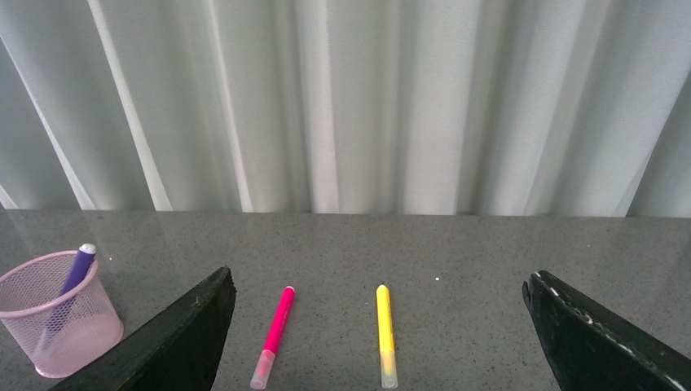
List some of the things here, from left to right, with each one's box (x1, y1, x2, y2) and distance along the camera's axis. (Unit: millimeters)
pink mesh cup: [0, 251, 124, 378], 355 mm
purple marker: [37, 244, 96, 349], 372 mm
pink marker: [250, 286, 295, 389], 357 mm
yellow marker: [376, 284, 398, 389], 361 mm

